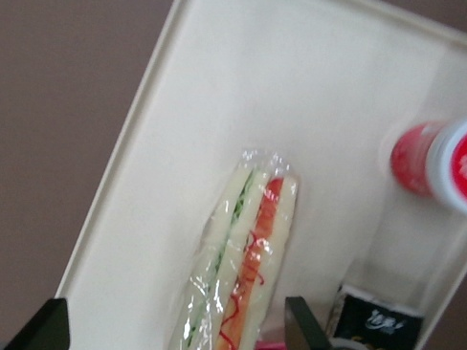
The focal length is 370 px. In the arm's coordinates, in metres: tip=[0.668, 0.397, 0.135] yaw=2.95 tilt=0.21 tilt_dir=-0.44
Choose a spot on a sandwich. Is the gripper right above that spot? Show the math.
Sandwich: pixel (233, 274)
Where the gripper would land: (215, 246)
Gap right in the picture ≈ 0.012 m
Gap up in the picture ≈ -0.014 m
Picture right, in the arm's axes = (cos(yaw), sin(yaw)) = (cos(2.95), sin(2.95)) = (-0.982, 0.190)
Picture up, in the arm's axes = (-sin(yaw), cos(yaw)) = (-0.190, -0.982)
Move = gap right × picture right + gap up × picture up = 0.012 × (-0.982, 0.190) + (-0.014) × (-0.190, -0.982) = (-0.009, 0.016) m
Goal = tip + move = (0.668, 0.397) + (-0.009, 0.016) = (0.659, 0.413) m
Distance to move = √((-0.009)² + 0.016²) = 0.018 m
Lined up (within 0.02 m)? 0.018 < 0.02, so yes
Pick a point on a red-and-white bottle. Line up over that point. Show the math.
Red-and-white bottle: pixel (456, 160)
Where the gripper would land: (215, 246)
Gap right in the picture ≈ 0.127 m
Gap up in the picture ≈ 0.055 m
Picture right, in the arm's axes = (cos(yaw), sin(yaw)) = (cos(2.95), sin(2.95)) = (-0.982, 0.190)
Picture up, in the arm's axes = (-sin(yaw), cos(yaw)) = (-0.190, -0.982)
Move = gap right × picture right + gap up × picture up = 0.127 × (-0.982, 0.190) + 0.055 × (-0.190, -0.982) = (-0.135, -0.030) m
Goal = tip + move = (0.668, 0.397) + (-0.135, -0.030) = (0.533, 0.367) m
Distance to move = √((-0.135)² + (-0.030)²) = 0.138 m
Lined up to begin with (within 0.02 m)? 0.138 ≥ 0.02, so no
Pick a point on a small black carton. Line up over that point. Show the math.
Small black carton: pixel (376, 325)
Where the gripper would land: (215, 246)
Gap right in the picture ≈ 0.104 m
Gap up in the picture ≈ -0.059 m
Picture right, in the arm's axes = (cos(yaw), sin(yaw)) = (cos(2.95), sin(2.95)) = (-0.982, 0.190)
Picture up, in the arm's axes = (-sin(yaw), cos(yaw)) = (-0.190, -0.982)
Move = gap right × picture right + gap up × picture up = 0.104 × (-0.982, 0.190) + (-0.059) × (-0.190, -0.982) = (-0.091, 0.078) m
Goal = tip + move = (0.668, 0.397) + (-0.091, 0.078) = (0.577, 0.475) m
Distance to move = √((-0.091)² + 0.078²) = 0.120 m
Lined up to begin with (within 0.02 m)? 0.120 ≥ 0.02, so no
